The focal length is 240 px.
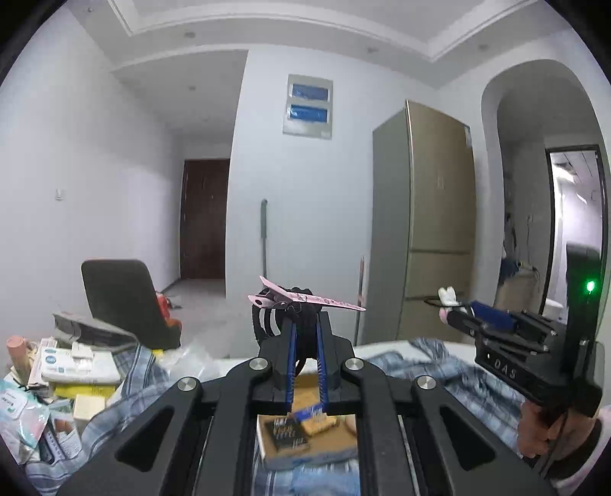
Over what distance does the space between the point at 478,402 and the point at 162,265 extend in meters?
3.719

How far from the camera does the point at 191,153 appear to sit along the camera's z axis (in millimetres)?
3604

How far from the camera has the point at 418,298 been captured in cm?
113.7

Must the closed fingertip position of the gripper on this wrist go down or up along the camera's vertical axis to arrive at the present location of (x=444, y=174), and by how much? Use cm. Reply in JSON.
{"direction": "up", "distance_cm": 49.3}

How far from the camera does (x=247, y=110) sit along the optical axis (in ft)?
4.293

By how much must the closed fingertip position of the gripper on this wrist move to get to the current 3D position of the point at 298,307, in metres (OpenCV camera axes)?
(-0.003, -0.008, -0.006)

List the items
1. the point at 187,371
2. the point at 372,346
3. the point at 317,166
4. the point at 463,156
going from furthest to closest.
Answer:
1. the point at 317,166
2. the point at 463,156
3. the point at 372,346
4. the point at 187,371

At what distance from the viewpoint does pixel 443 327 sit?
119.8cm

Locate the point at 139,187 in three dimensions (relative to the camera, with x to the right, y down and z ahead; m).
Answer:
(-1.964, -0.825, 2.181)

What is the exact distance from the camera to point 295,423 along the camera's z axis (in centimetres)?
29.2

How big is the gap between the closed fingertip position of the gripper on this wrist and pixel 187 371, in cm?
36.0

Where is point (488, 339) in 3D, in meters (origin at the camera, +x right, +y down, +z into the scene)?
(0.142, 0.064, 0.132)

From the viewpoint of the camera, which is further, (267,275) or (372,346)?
(267,275)

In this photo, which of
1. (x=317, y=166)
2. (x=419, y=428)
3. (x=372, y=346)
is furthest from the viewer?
(x=317, y=166)

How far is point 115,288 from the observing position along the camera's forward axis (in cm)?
70.1

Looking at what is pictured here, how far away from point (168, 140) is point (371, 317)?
3.548 metres

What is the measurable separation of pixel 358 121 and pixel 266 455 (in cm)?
179.5

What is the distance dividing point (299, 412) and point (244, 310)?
121.4 centimetres

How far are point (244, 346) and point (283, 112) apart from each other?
1607mm

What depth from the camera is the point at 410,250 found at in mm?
1099

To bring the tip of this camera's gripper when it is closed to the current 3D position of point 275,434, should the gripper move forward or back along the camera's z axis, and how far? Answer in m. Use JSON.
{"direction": "forward", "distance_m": 0.134}

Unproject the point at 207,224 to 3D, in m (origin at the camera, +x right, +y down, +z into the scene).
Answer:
(-1.708, -0.579, 3.837)

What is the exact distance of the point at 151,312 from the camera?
0.817 meters

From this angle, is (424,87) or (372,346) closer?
(372,346)

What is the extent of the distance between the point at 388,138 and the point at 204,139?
341.5 centimetres

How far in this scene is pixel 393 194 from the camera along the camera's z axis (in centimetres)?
124.9

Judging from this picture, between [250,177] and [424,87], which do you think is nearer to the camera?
[250,177]
